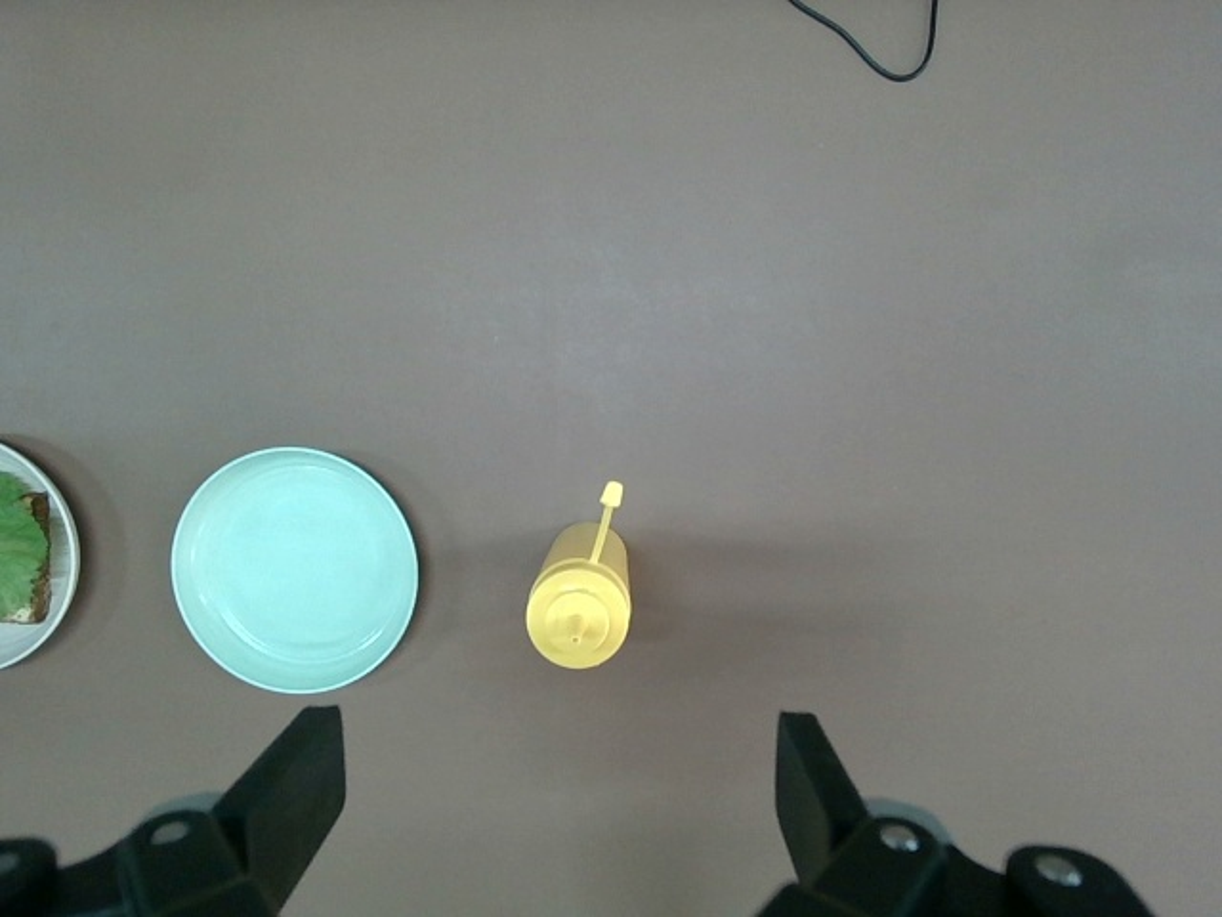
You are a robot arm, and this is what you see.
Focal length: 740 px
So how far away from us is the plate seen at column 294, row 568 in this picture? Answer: 602 mm
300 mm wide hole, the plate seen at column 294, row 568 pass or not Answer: yes
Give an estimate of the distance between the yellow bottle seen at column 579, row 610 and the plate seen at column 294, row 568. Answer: 296 mm
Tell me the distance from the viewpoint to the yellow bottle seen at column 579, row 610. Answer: 430 mm
